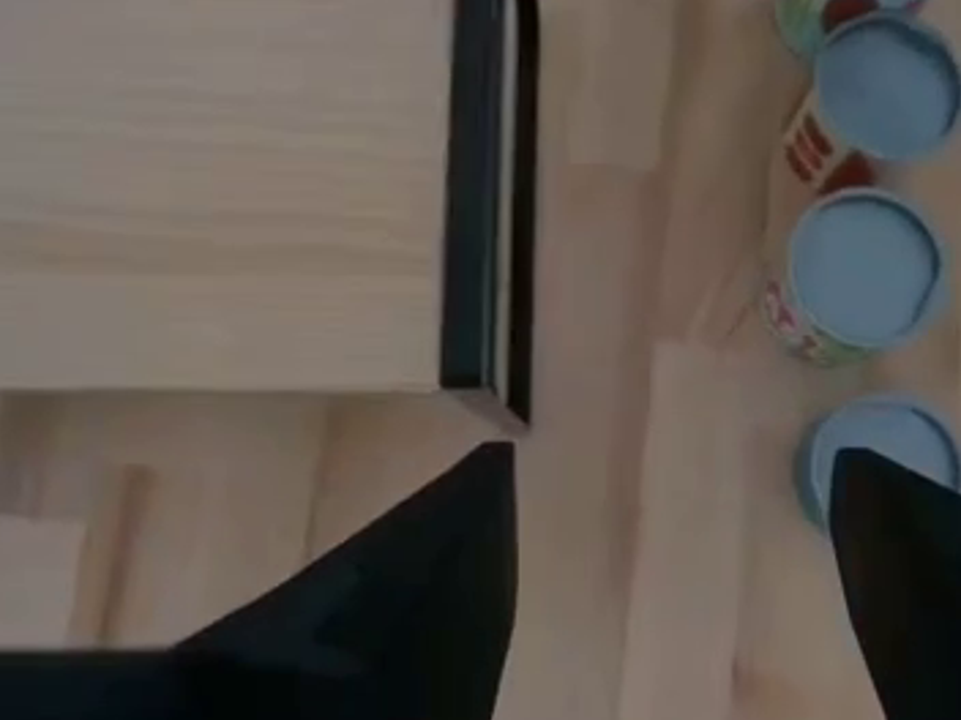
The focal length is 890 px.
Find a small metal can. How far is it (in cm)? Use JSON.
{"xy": [883, 107], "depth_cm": 36.4}
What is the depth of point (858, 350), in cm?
34.8
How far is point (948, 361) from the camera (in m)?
0.401
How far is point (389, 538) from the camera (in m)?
0.078
